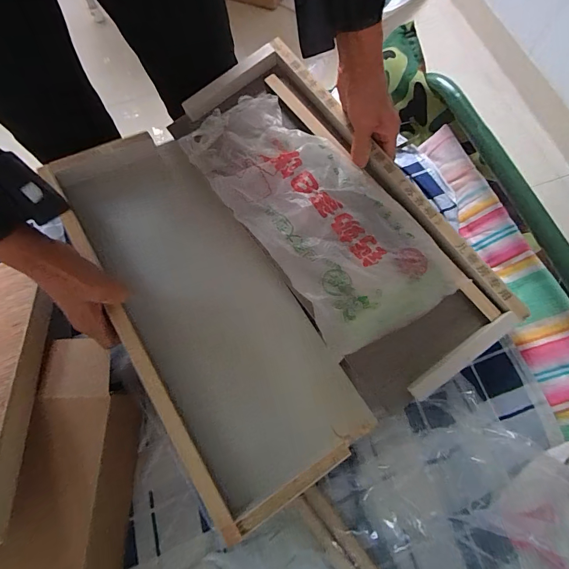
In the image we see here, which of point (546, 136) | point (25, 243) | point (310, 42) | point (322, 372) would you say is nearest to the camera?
point (25, 243)

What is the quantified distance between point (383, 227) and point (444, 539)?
370mm

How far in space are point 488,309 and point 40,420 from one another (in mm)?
534

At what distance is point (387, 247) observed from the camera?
401 millimetres

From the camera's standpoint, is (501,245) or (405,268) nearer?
(405,268)

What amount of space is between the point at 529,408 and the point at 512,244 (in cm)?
21.3

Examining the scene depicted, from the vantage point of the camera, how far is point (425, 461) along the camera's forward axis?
0.42 metres

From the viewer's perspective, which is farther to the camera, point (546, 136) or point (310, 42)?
point (546, 136)

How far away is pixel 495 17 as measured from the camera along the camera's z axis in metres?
1.30

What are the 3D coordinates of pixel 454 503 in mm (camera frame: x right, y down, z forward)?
(199, 256, 400)

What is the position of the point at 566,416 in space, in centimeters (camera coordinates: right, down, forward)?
(33.7, 15.8, 41.0)

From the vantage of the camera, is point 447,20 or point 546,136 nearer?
point 546,136

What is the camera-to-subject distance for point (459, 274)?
1.404 feet

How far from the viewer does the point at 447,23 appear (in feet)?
4.88

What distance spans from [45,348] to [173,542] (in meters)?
0.28

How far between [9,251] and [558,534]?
56.1 centimetres

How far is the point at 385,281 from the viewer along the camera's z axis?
38.3 cm

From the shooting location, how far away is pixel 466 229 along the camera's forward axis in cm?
49.7

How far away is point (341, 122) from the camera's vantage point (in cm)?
47.0

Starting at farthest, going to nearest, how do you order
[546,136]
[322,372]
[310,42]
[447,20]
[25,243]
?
[447,20]
[546,136]
[322,372]
[310,42]
[25,243]

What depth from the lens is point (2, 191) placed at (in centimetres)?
31.3

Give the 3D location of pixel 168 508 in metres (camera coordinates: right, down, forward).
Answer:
(-0.142, 0.275, 0.422)

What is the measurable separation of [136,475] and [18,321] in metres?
0.24
